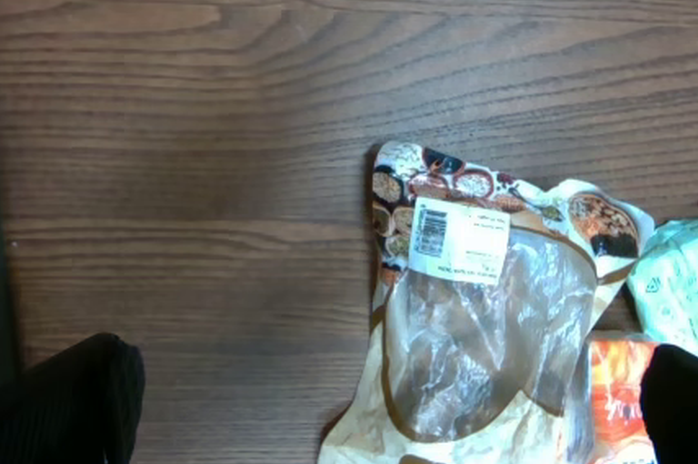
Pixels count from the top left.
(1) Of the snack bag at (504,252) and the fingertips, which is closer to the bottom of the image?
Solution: the fingertips
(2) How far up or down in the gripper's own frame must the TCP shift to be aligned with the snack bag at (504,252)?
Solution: down 80 millimetres
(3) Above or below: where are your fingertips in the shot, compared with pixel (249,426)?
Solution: above
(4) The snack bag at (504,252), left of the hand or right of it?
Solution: right
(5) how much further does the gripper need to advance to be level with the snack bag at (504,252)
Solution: 156 millimetres
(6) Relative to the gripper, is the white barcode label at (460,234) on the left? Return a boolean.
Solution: false
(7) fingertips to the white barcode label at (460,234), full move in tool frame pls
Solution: right 37 millimetres, down 71 millimetres and forward 160 millimetres
